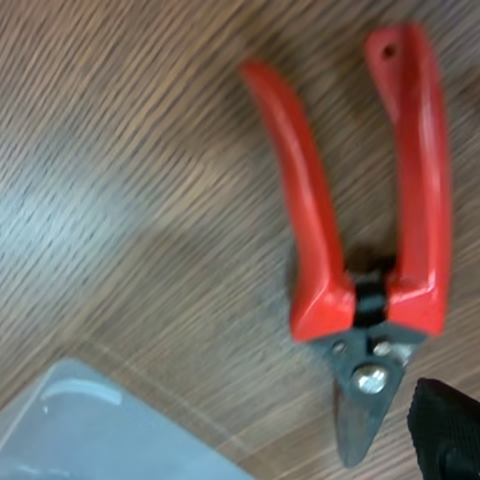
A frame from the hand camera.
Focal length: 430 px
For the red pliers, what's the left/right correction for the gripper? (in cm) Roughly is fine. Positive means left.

-6

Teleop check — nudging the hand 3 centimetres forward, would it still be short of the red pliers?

Yes

